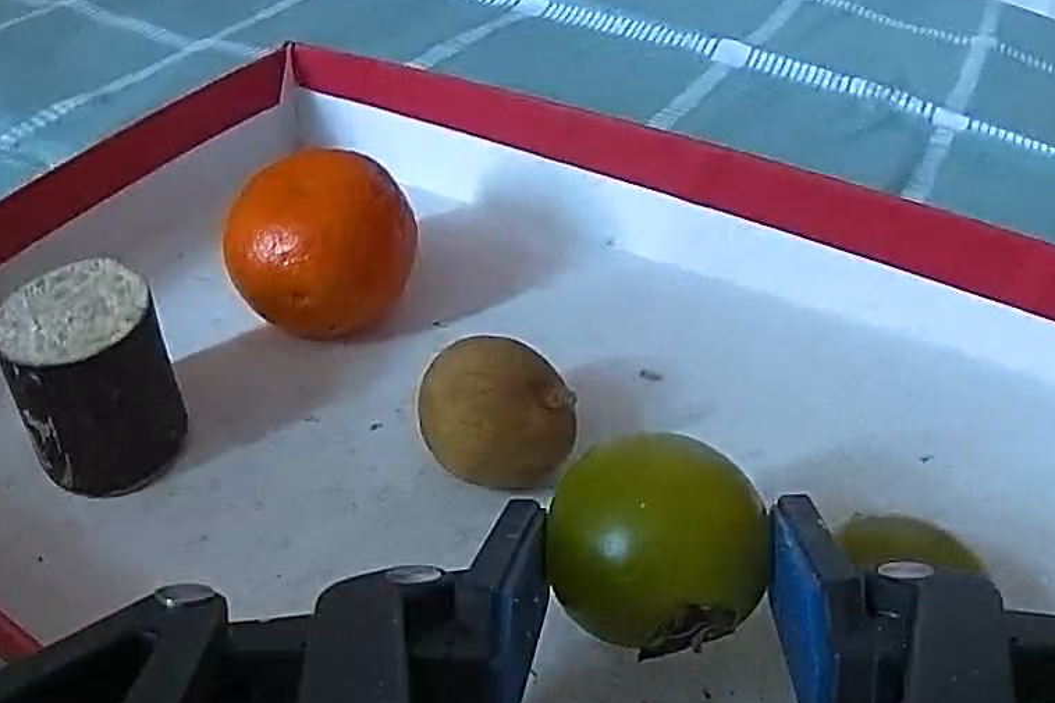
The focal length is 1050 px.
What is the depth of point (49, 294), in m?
0.18
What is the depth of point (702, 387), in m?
0.23
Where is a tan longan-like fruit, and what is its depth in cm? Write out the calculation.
Pixel: (494, 405)
Opposite edges: (418, 393), (576, 432)
Apparent span = √((576 - 418)² + (432 - 393)²) = 163 px
Real span ≈ 3.1 cm
Depth = focal length · real span / apparent span = 1050 · 3.1 / 163 = 20.0 cm
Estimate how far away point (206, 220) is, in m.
0.27
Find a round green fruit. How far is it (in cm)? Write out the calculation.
Pixel: (650, 531)
Opposite edges: (659, 433), (659, 656)
Apparent span = 656 - 433 = 223 px
Real span ≈ 2.9 cm
Depth = focal length · real span / apparent span = 1050 · 2.9 / 223 = 13.7 cm
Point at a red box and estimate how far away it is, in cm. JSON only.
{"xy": [807, 187], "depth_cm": 25.7}
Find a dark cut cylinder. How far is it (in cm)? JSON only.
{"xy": [88, 380], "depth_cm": 16.9}
